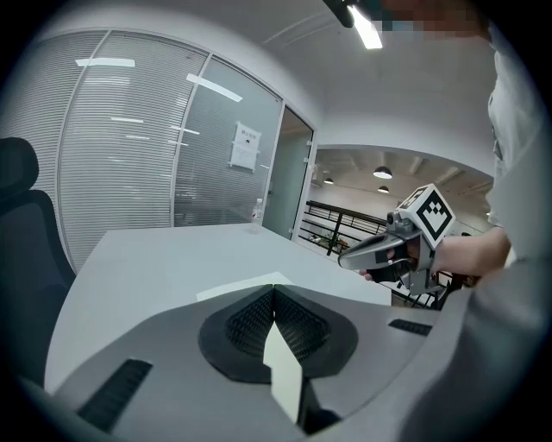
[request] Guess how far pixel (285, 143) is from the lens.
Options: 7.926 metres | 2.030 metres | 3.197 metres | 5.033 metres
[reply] 2.030 metres
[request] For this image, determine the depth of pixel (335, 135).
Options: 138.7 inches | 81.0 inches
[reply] 81.0 inches
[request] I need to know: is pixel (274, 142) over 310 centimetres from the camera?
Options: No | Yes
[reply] No
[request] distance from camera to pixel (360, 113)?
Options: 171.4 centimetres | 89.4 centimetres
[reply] 171.4 centimetres
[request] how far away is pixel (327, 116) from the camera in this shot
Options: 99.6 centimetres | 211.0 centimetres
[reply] 211.0 centimetres
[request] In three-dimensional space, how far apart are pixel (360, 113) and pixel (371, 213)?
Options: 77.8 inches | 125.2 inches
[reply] 125.2 inches
